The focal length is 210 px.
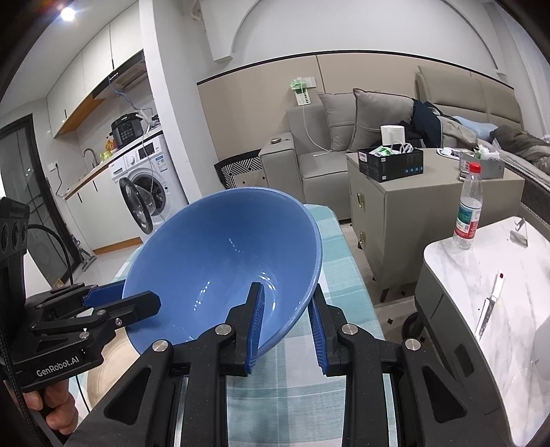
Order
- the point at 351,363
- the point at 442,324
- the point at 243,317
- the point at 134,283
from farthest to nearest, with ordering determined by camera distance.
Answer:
the point at 442,324 > the point at 134,283 > the point at 243,317 > the point at 351,363

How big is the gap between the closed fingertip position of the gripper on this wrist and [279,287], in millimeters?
45

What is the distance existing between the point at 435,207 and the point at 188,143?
1.46 meters

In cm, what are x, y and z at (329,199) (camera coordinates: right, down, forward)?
(24.7, -21.2, 113.2)

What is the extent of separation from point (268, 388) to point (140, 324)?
17.8 centimetres

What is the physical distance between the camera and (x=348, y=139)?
132.5 cm

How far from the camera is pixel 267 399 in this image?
204 mm

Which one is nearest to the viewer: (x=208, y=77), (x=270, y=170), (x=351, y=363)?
(x=351, y=363)

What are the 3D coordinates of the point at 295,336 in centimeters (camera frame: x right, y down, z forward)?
(1.4, 14.0, 27.7)

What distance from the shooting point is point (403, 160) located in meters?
0.50

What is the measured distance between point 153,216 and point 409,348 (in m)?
1.80

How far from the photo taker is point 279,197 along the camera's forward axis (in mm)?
170

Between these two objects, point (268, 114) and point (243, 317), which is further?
point (268, 114)

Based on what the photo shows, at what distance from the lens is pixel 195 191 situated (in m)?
1.39

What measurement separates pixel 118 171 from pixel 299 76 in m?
1.63

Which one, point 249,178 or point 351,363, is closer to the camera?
point 351,363

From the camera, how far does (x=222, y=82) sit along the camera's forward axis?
1.37 metres

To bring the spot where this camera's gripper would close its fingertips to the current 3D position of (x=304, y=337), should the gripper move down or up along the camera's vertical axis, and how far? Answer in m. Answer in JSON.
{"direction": "down", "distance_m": 0.103}

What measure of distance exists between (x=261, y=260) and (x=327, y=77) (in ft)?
5.90

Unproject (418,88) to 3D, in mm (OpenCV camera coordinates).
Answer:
(1213, -1355, 1252)

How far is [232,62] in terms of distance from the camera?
1.29m

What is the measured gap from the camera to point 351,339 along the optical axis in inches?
2.85

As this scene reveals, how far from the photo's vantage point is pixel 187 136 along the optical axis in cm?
124.5

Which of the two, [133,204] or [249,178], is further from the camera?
[249,178]

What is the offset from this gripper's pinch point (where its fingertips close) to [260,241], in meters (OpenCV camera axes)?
(-0.023, -0.033, 0.063)

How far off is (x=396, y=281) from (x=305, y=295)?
26.62 inches

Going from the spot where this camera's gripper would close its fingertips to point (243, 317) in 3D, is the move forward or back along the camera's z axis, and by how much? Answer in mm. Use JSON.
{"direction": "back", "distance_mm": 40}
